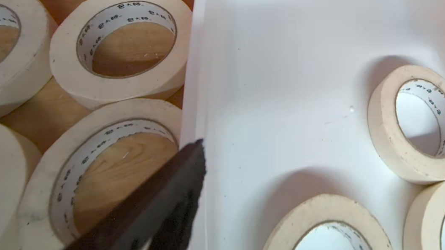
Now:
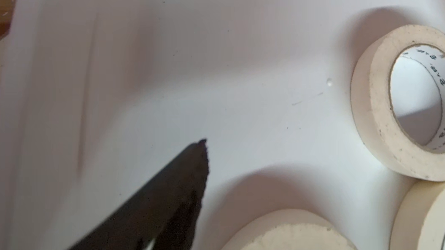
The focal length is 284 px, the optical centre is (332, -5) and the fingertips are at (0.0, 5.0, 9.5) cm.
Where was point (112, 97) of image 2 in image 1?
[214, 111]
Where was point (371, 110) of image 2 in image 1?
[383, 123]
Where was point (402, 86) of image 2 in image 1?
[408, 115]
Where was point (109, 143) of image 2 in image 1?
[208, 139]
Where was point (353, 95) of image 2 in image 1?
[370, 118]
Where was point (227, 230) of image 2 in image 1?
[281, 209]
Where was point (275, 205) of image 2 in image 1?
[315, 193]
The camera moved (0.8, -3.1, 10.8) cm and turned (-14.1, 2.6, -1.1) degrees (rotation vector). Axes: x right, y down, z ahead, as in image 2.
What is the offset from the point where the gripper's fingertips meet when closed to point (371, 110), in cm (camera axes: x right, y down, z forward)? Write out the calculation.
Same point in image 1: (383, 123)
Lens distortion: small
With the camera's turn undone = (383, 123) rotated by (14.1, -2.6, 1.1) degrees = (365, 46)
Disparity in y = 46 − 110 = -64 px
Pixels from centre = 46 − (-5) = 51 px
Depth = (focal length × move down − pixels from centre × move ahead) ÷ disparity = (284 × (-3.1) − 51 × 10.8) ÷ (-64) = (-880.4 − 550.8) ÷ (-64) = -1431.2 ÷ (-64) = 22.4 cm
Right of the camera ≈ 3.1 cm
Down from the camera ≈ 8.4 cm
From the fingertips = (right, down, depth) − fingertips = (3.1, 8.4, 22.4) − (0.0, 5.0, 9.5) = (3.1, 3.4, 12.9) cm
Would the fingertips close on that exact spot? no
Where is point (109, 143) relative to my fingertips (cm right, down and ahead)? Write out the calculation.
Same point in image 1: (208, 139)
Lens distortion: small
With the camera's turn undone = (208, 139) rotated by (14.1, -2.6, 1.1) degrees = (202, 59)
Disparity in x = 202 − 109 = 93 px
Pixels from centre = 202 − 332 = -130 px
Depth = (focal length × move right − pixels from centre × move ahead) ÷ disparity = (284 × 0.8 − (-130) × 10.8) ÷ 93 = (227.2 − (-1404)) ÷ 93 = 1631.2 ÷ 93 = 17.5 cm
Right of the camera ≈ -13.8 cm
Down from the camera ≈ 8.6 cm
From the fingertips = (right, down, depth) − fingertips = (-13.8, 8.6, 17.5) − (0.0, 5.0, 9.5) = (-13.8, 3.6, 8.0) cm
Would the fingertips close on that exact spot? no
